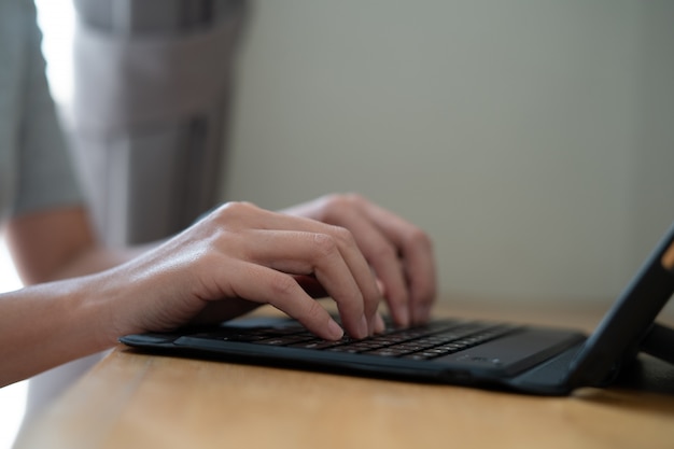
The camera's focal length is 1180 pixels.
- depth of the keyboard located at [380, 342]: 55.9 centimeters
